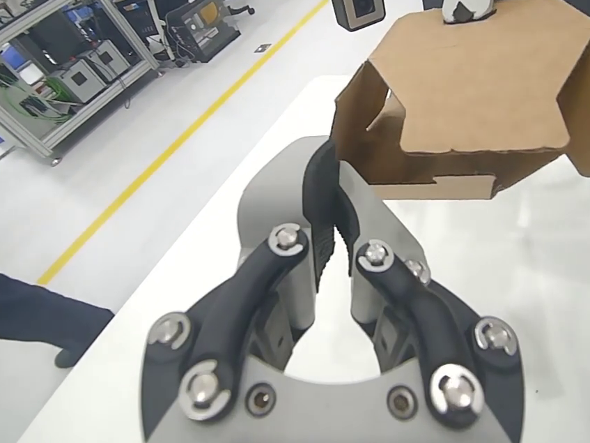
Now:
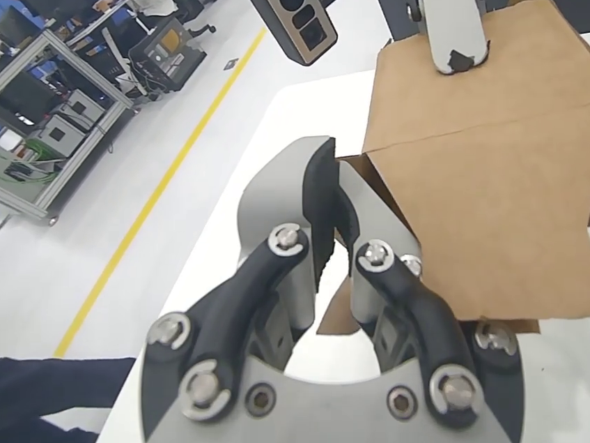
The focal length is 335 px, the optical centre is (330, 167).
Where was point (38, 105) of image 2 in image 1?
[66, 47]
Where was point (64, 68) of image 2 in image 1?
[100, 17]
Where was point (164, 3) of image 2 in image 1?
out of view
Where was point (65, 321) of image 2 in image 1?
[47, 261]
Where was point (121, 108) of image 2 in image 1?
[146, 67]
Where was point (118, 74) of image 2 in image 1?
[150, 34]
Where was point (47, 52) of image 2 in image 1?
out of view
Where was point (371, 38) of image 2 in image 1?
hidden
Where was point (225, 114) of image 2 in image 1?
[247, 94]
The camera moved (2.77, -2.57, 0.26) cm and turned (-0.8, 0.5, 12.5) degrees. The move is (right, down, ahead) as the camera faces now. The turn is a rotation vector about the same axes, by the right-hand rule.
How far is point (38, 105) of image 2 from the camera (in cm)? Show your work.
Match in image 1: (66, 47)
Lens distortion: too large to triangulate
Depth ≈ 276.2 cm
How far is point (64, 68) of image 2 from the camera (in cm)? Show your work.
Match in image 1: (100, 17)
Lens distortion: too large to triangulate
Depth ≈ 280.7 cm
